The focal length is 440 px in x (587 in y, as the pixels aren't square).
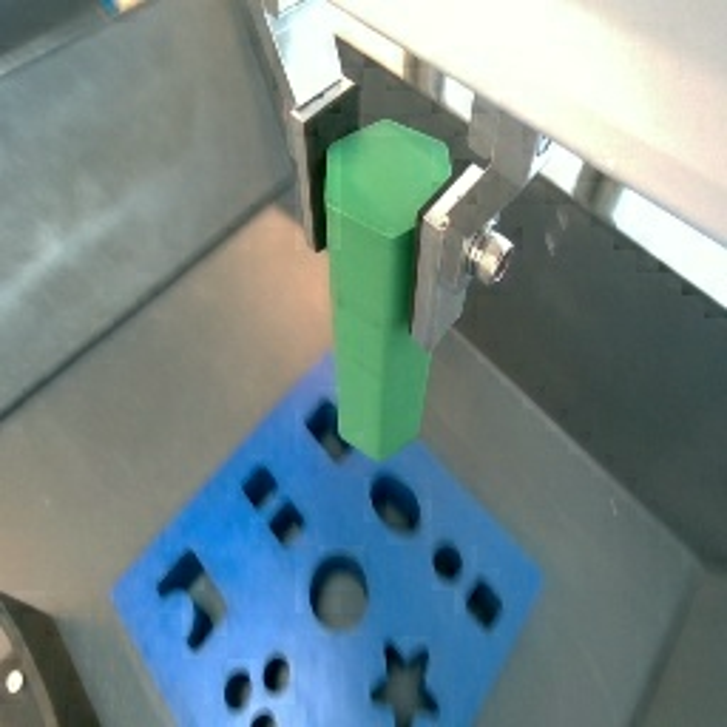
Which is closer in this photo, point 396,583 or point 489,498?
point 396,583

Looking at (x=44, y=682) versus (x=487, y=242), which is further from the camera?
(x=44, y=682)

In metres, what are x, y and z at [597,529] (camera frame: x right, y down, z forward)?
(0.218, 0.113, 0.396)

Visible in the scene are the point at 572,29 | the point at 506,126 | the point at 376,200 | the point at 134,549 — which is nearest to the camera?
the point at 572,29

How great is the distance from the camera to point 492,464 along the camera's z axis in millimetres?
423

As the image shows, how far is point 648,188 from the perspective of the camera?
6.6 cm

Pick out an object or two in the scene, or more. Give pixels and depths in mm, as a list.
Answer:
- peg (379,285): 125 mm
- block (330,583): 375 mm

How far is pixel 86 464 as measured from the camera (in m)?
0.42

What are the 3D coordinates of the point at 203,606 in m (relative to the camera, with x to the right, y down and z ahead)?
(-0.125, 0.150, 0.361)

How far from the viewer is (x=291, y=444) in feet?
1.24

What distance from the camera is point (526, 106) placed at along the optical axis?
0.238 feet

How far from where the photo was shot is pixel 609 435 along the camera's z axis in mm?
398

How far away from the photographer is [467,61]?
0.251ft

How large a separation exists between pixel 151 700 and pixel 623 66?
0.41 meters

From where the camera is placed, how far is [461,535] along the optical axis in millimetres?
344

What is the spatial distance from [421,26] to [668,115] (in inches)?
1.72

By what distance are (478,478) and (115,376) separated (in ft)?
1.25

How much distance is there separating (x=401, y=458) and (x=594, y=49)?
12.70 inches
